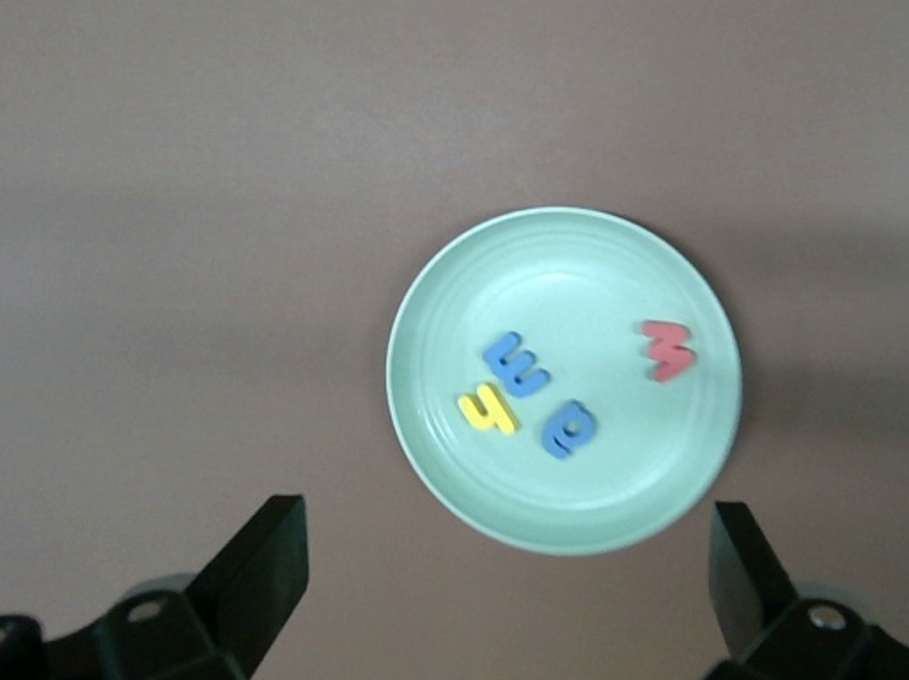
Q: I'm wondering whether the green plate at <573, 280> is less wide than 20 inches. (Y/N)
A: Y.
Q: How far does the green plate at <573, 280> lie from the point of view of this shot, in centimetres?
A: About 39.2 centimetres.
